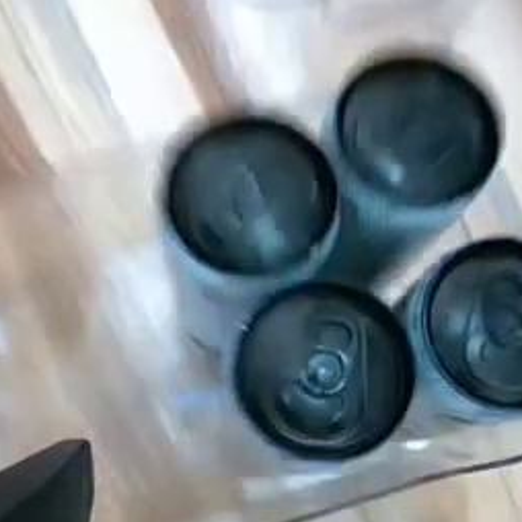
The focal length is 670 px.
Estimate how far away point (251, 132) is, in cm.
21.3
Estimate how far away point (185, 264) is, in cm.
21.3
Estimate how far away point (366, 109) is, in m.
0.216
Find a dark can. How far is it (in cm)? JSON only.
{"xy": [414, 130], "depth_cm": 21.5}
